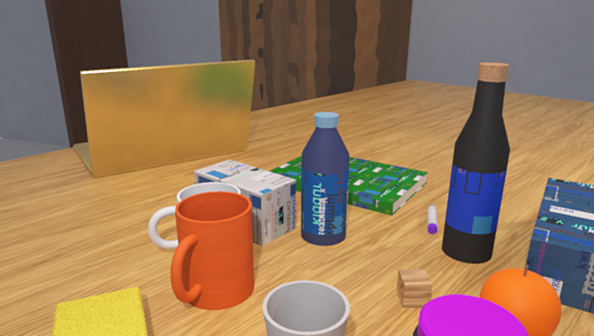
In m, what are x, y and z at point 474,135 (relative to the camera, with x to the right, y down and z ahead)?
(0.197, -0.036, 0.502)

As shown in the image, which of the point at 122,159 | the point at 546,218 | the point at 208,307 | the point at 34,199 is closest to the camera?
the point at 208,307

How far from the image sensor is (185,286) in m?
0.463

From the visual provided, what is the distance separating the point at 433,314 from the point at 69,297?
37.6 centimetres

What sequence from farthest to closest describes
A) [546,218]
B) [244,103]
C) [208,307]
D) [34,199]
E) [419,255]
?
[244,103] → [34,199] → [419,255] → [546,218] → [208,307]

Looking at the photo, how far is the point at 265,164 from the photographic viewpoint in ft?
2.886

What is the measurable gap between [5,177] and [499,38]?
262.0 cm

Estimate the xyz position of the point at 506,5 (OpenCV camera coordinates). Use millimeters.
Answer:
(1190, -927, 2581)

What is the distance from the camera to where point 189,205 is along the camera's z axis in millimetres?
481

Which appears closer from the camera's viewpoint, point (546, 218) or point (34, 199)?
point (546, 218)

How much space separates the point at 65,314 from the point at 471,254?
0.436 metres

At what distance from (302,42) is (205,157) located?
86.5cm

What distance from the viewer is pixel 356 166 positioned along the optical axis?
807 millimetres

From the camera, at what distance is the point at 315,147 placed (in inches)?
21.60

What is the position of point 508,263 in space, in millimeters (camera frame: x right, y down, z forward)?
(254, 115, 543)

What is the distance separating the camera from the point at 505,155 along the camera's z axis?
0.502 m

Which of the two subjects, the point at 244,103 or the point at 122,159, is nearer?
the point at 122,159

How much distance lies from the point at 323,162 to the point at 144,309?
253 millimetres

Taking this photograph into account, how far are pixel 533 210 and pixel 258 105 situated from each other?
4.425ft

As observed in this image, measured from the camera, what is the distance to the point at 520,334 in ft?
0.929

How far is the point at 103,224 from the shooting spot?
63.6 centimetres

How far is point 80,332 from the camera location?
1.244ft
